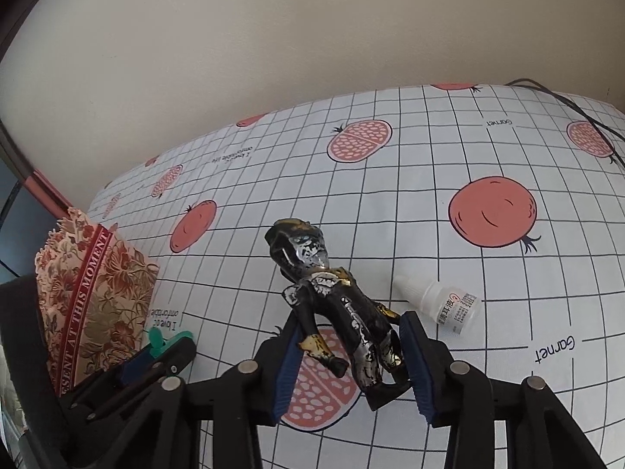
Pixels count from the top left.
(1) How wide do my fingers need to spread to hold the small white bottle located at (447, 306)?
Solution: 1.9 centimeters
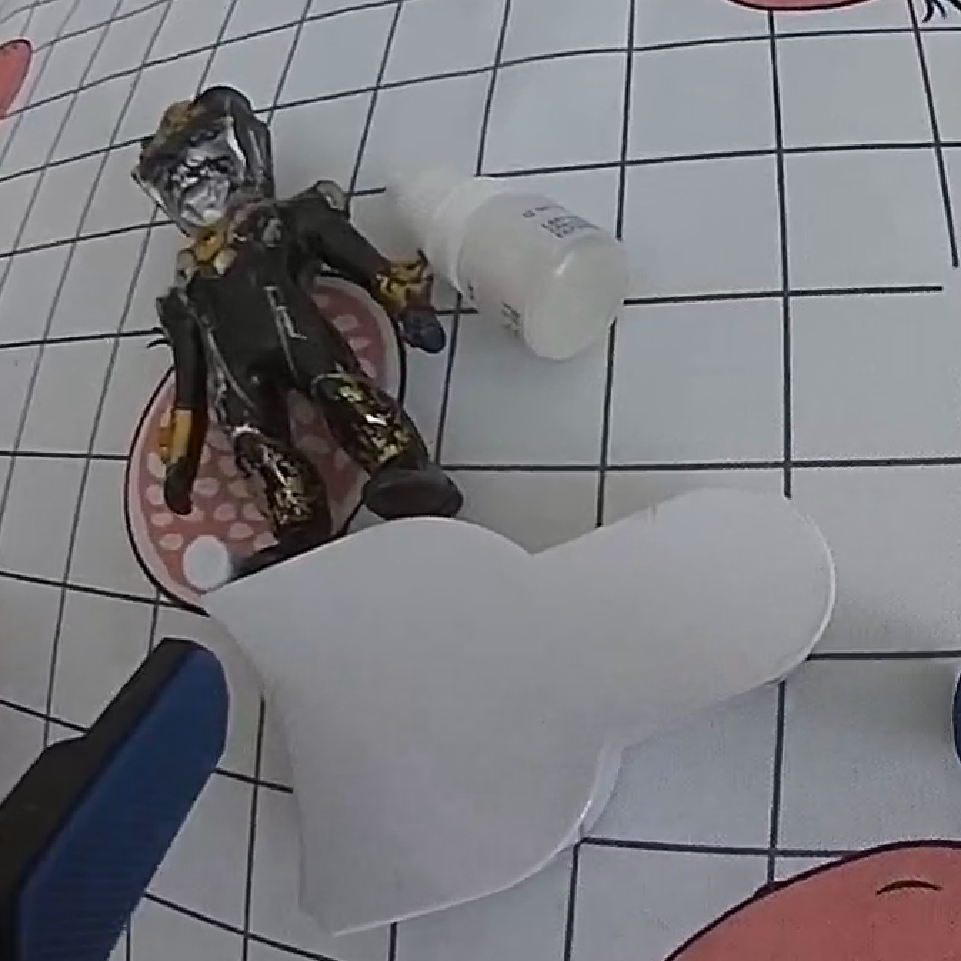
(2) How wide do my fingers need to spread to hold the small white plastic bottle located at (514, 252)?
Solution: 2.0 centimeters
